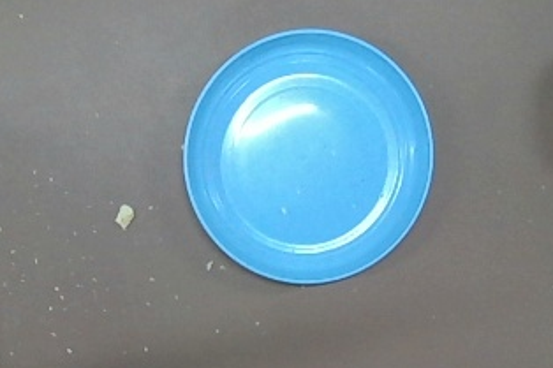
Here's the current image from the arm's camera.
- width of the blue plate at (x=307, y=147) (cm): 19.9
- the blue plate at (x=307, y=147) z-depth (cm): 55.4
